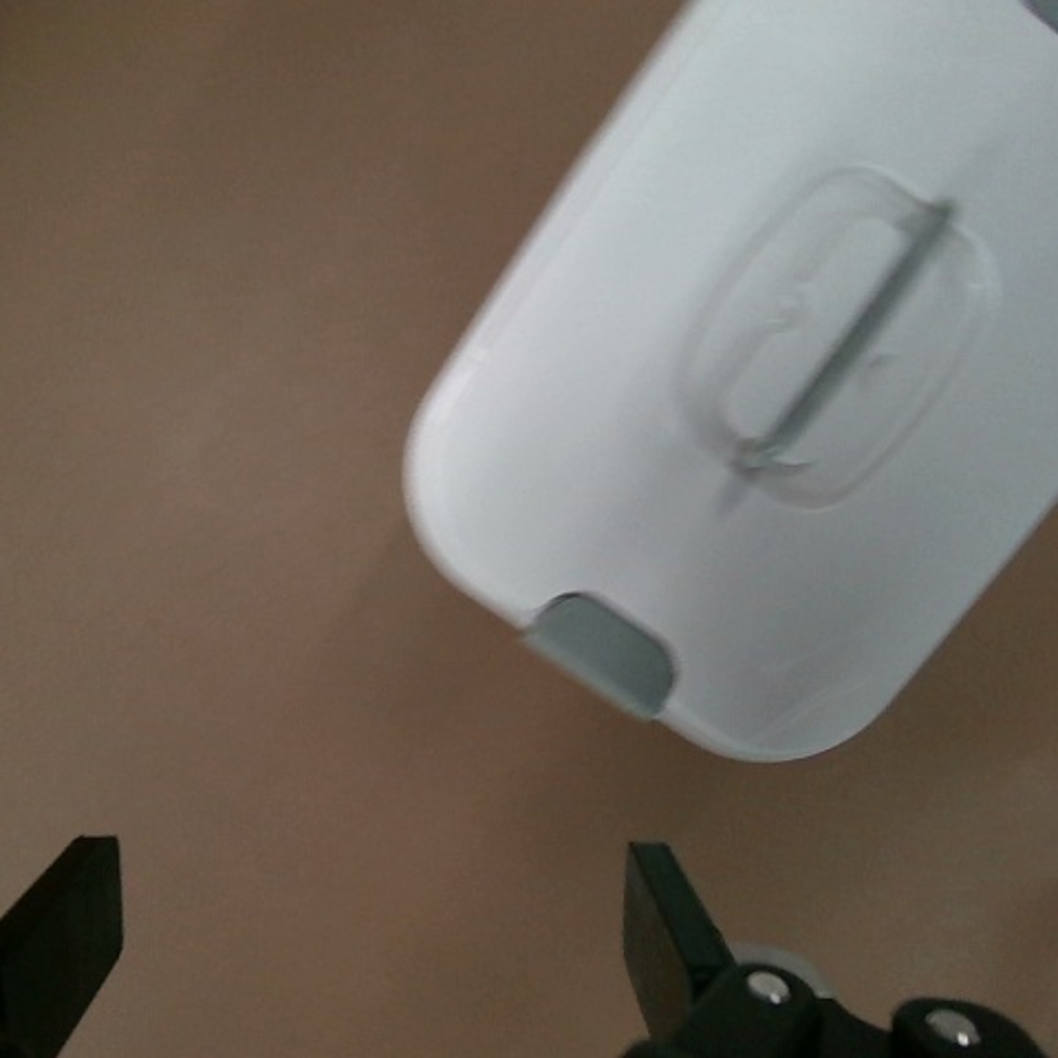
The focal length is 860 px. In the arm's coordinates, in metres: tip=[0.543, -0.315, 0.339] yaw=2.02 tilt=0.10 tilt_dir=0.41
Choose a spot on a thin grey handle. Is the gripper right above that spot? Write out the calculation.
Thin grey handle: pixel (759, 452)
Where the gripper would land: (414, 534)
Offset right in the image ≈ 0.148 m
Offset up in the image ≈ 0.058 m
Image right, in the arm's axes = (cos(yaw), sin(yaw)) = (cos(2.02), sin(2.02)) = (-0.434, 0.901)
Image up, in the arm's axes = (-sin(yaw), cos(yaw)) = (-0.901, -0.434)
Move = offset right × image right + offset up × image up = 0.148 × (-0.434, 0.901) + 0.058 × (-0.901, -0.434) = (-0.116, 0.108) m
Goal = tip + move = (0.543, -0.315) + (-0.116, 0.108) = (0.427, -0.207) m
Length of the move = √((-0.116)² + 0.108²) = 0.158 m
Lined up (within 0.02 m)? 0.158 ≥ 0.02, so no
